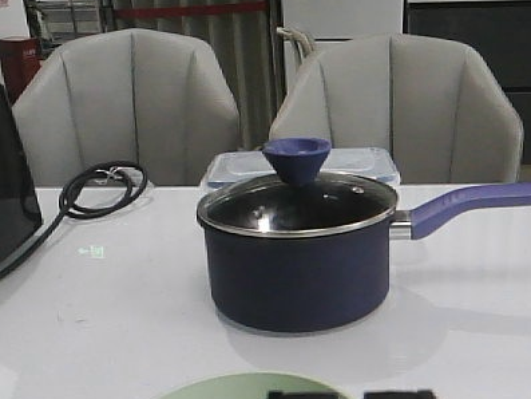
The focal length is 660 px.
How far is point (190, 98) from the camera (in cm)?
149.6
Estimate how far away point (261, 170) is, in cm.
70.3
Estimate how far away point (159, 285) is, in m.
0.64
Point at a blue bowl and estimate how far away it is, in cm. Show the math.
Pixel: (296, 158)
Edges: (269, 162), (324, 162)
Apparent size = 324 - 269 = 55 px
Actual size ≈ 4.6 cm
Distance from the camera = focal length * actual size / apparent size = 660 * 4.6 / 55 = 55.2 cm
